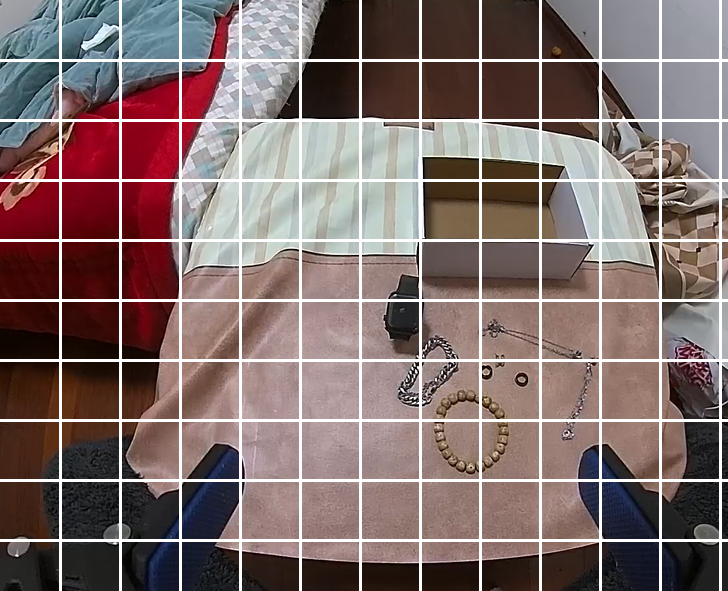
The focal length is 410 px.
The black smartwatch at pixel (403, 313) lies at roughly 37.9 cm from the camera.
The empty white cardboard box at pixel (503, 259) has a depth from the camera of 40.7 cm.
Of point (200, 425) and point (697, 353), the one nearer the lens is point (200, 425).
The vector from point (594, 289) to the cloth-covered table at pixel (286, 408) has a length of 36.8 cm.
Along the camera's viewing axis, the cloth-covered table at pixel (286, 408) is 38.8 cm out.
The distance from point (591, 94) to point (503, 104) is 45.3 cm.
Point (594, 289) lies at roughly 42.4 cm from the camera.
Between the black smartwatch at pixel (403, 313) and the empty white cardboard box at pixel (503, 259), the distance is 12.3 cm.
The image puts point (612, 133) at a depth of 88.0 cm.
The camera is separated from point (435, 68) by 143.7 cm.
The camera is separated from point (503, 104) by 130.1 cm.
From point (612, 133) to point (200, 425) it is 111.6 cm.
